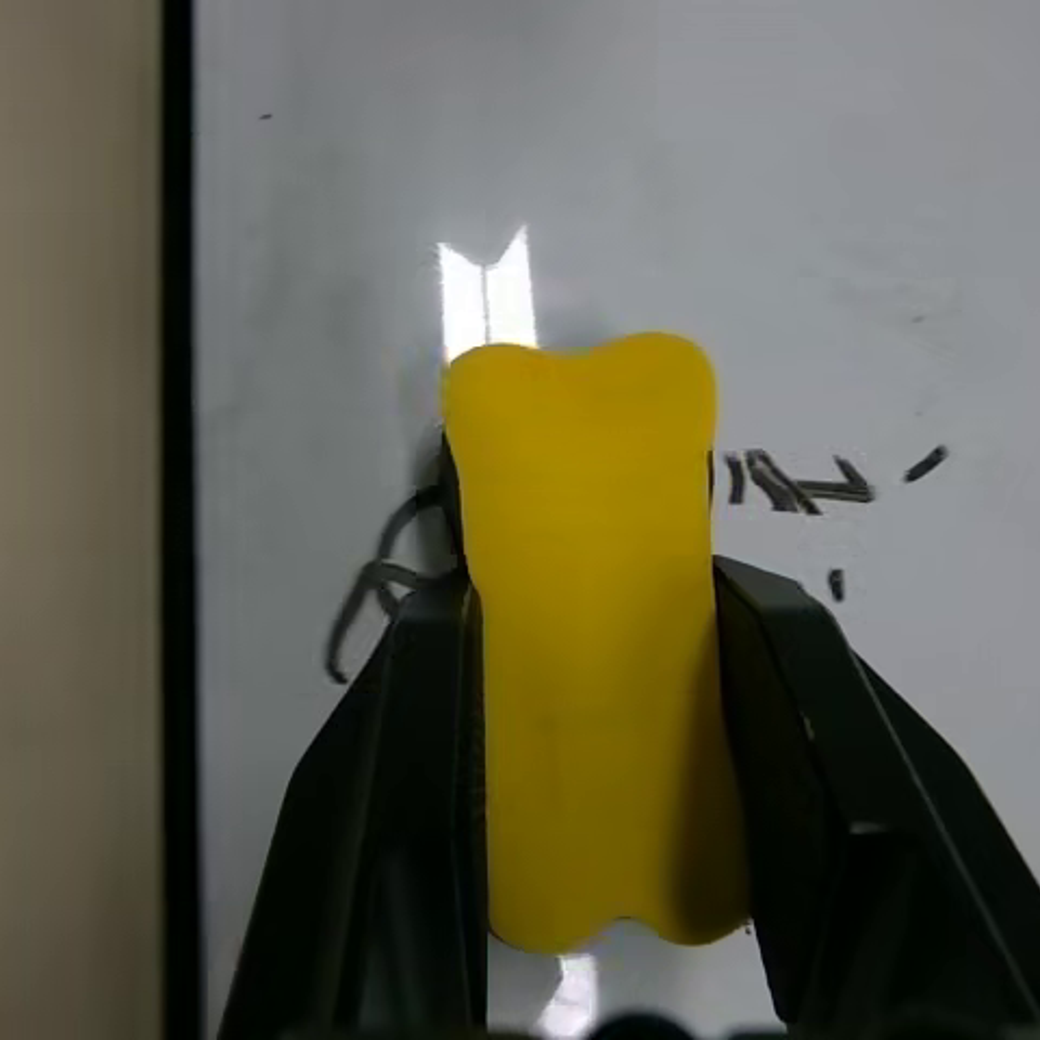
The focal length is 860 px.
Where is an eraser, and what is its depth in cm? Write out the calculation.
Pixel: (592, 648)
Edge pixels: (575, 349), (619, 919)
Span in the image = √((619 - 575)² + (919 - 349)²) = 572 px
Real span ≈ 6.1 cm
Depth = focal length × real span / span in the image = 860 × 6.1 / 572 = 9.2 cm
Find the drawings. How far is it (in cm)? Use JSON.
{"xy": [813, 490], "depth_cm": 12.0}
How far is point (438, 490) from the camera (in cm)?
10.6
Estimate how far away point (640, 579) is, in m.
0.090
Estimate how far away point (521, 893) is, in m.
0.084
